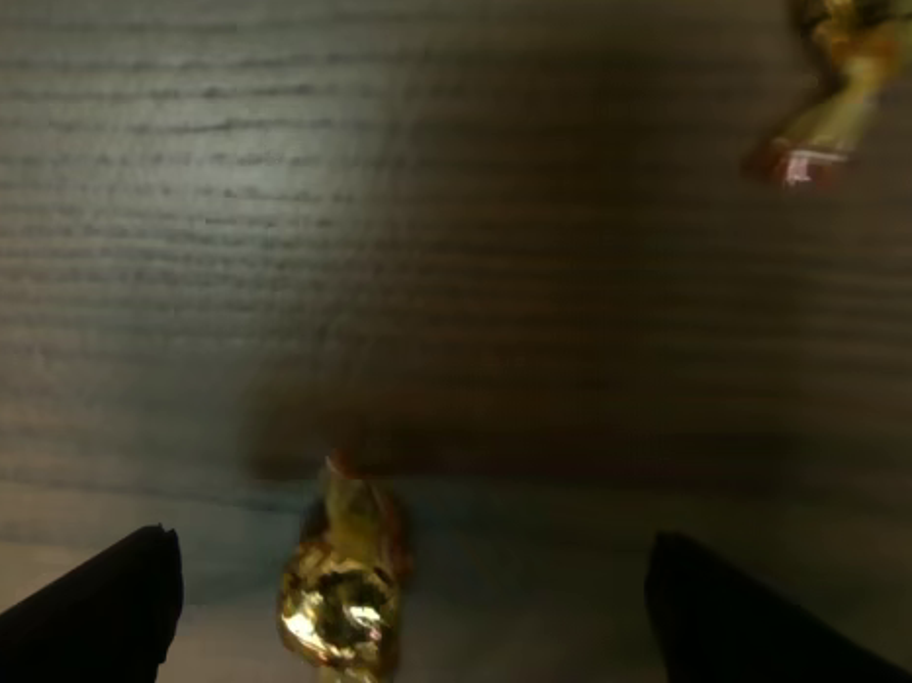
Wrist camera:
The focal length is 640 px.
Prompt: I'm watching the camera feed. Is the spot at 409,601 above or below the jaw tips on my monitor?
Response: below

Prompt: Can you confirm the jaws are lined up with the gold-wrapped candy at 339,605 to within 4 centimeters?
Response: yes

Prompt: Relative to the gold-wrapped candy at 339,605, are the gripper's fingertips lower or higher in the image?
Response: higher

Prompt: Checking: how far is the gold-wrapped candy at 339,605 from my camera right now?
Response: 11.1 centimeters

